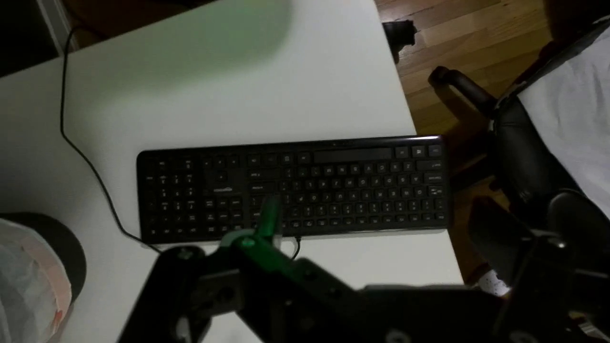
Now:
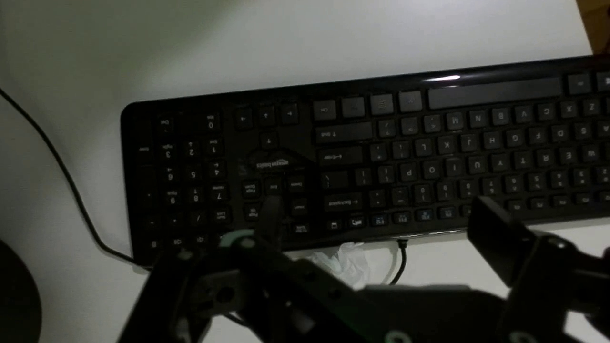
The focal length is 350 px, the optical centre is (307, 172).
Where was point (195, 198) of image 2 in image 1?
[178, 207]
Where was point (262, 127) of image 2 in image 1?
[218, 169]
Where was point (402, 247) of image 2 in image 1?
[298, 240]
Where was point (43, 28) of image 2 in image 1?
[93, 104]
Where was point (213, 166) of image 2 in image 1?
[189, 189]
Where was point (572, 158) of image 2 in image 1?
[395, 195]
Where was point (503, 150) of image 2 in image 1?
[356, 188]
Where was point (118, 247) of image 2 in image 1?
[133, 232]
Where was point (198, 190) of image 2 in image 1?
[180, 203]
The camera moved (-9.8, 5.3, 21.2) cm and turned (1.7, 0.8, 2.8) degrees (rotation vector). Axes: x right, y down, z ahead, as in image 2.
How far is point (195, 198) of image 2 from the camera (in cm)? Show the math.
Match in image 1: (178, 207)
Lens distortion: small
Without the rotation = (178, 207) rotated by (-1.7, -0.8, -2.8) degrees = (174, 224)
Disparity in y = 224 - 198 = 26 px
Pixels from centre = 224 - 172 = 52 px
Depth = (focal length · move down - pixels from centre · move ahead) / disparity = (350 · 5.3 - 52 · 21.2) / 26 = (1855 - 1102.4) / 26 = 752.6 / 26 = 28.9 cm
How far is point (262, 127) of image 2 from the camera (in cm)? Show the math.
Match in image 1: (218, 169)
Lens distortion: small
Without the rotation = (218, 169) rotated by (-1.7, -0.8, -2.8) degrees = (213, 184)
Disparity in y = 184 - 127 = 57 px
Pixels from centre = 184 - 172 = 12 px
Depth = (focal length · move down - pixels from centre · move ahead) / disparity = (350 · 5.3 - 12 · 21.2) / 57 = (1855 - 254.4) / 57 = 1600.6 / 57 = 28.1 cm
